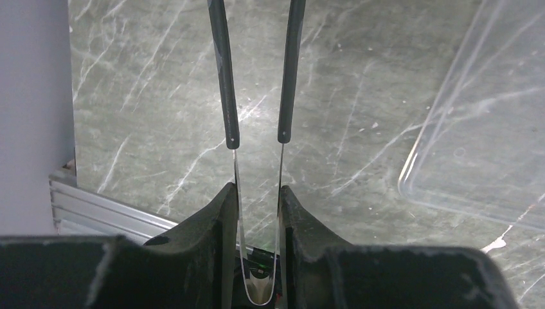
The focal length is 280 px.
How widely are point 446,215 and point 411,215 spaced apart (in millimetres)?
38

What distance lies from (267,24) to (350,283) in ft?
0.810

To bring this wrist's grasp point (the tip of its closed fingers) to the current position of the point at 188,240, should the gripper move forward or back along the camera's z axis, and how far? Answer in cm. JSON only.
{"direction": "back", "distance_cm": 7.4}

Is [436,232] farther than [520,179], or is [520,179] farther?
[436,232]

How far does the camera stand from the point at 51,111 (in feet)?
1.016

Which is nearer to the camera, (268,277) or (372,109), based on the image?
(372,109)

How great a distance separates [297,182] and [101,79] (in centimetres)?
23.6

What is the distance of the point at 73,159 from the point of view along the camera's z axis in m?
0.355

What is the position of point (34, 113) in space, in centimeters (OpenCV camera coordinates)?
(-25.1, -4.5, 29.0)

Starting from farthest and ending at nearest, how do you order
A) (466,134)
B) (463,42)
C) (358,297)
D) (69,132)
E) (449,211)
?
1. (69,132)
2. (449,211)
3. (466,134)
4. (463,42)
5. (358,297)

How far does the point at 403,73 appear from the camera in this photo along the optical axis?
24.5cm

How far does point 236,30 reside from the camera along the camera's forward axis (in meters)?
0.247

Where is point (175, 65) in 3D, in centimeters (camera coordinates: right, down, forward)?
(-9.4, -8.8, 27.0)

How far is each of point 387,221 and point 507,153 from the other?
0.135 meters

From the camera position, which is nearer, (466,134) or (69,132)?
(466,134)

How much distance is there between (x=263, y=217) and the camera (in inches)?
13.58

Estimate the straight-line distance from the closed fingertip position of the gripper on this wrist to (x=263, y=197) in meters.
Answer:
0.184

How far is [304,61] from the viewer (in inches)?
9.91

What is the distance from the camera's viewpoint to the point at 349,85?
0.843ft

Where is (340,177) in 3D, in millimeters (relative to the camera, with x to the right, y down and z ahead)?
(76, 23, 304)

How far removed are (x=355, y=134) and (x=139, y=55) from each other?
0.226 meters

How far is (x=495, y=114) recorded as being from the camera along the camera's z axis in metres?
0.252

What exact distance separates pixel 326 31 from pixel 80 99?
0.880ft

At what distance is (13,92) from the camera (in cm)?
25.9

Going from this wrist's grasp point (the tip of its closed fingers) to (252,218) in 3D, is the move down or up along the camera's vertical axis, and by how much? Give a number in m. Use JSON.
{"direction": "down", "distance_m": 0.061}

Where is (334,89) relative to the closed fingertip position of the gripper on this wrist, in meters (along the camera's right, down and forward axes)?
(0.065, -0.080, 0.111)

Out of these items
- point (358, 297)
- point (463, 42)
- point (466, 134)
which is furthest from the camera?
point (466, 134)
